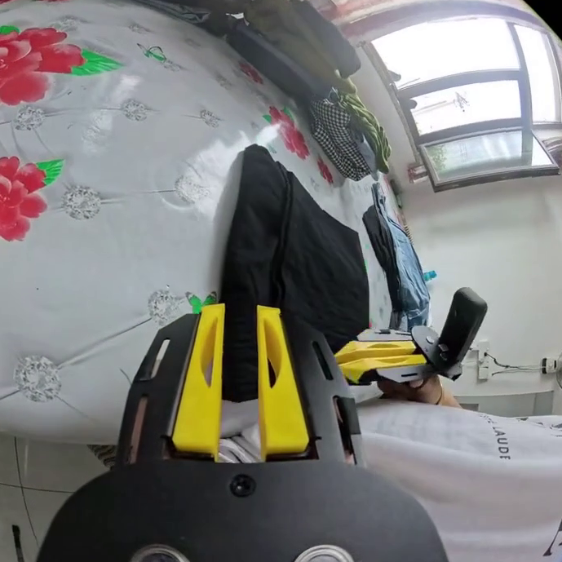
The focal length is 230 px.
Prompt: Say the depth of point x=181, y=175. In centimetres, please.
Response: Approximately 25.0 cm.

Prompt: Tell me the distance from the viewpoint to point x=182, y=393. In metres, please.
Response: Approximately 0.067 m.

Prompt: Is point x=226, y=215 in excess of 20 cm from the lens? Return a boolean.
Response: True

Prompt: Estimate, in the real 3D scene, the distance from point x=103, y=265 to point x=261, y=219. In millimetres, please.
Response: Approximately 210 mm.

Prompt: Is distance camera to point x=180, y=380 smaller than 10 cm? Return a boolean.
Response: True

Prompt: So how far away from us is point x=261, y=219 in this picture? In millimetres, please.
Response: Approximately 313 mm.

